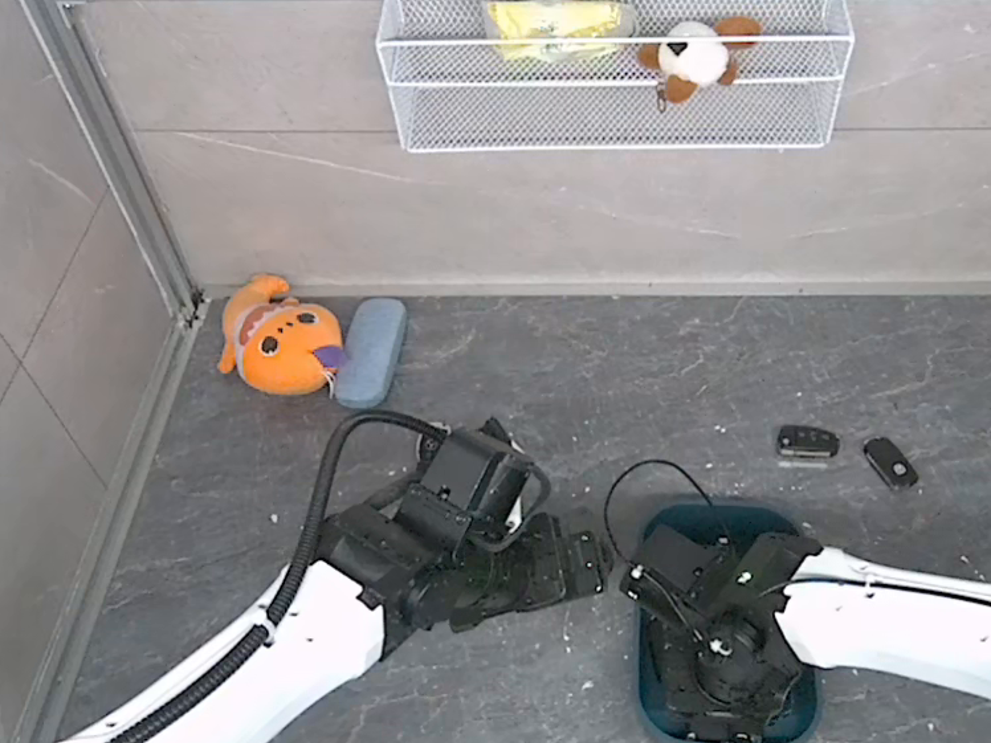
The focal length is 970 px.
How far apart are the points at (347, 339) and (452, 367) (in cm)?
12.6
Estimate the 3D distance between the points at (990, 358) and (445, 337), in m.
0.663
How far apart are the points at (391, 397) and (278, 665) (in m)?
0.643
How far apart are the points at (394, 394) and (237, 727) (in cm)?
67.6
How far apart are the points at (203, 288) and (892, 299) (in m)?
0.895
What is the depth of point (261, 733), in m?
0.497
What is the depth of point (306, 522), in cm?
102.3
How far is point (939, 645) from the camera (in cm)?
53.5
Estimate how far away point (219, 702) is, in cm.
47.3
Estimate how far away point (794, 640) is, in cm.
61.3
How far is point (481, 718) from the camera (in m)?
0.889
